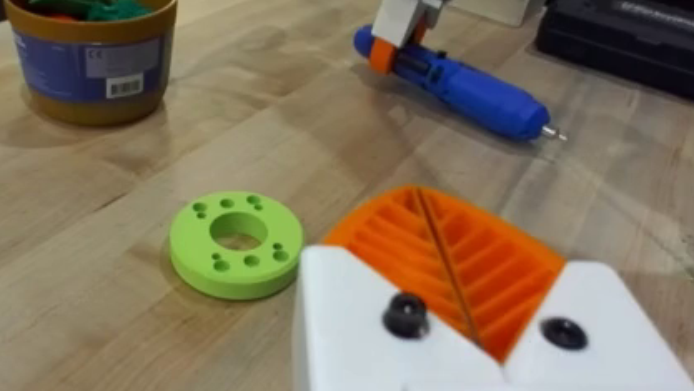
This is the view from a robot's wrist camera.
- depth of the point at (579, 84): 67.9 cm
- true distance the point at (225, 32) to the screwdriver at (465, 92): 26.7 cm
- estimated depth of the point at (456, 37): 73.5 cm
- depth at the point at (401, 260): 11.7 cm
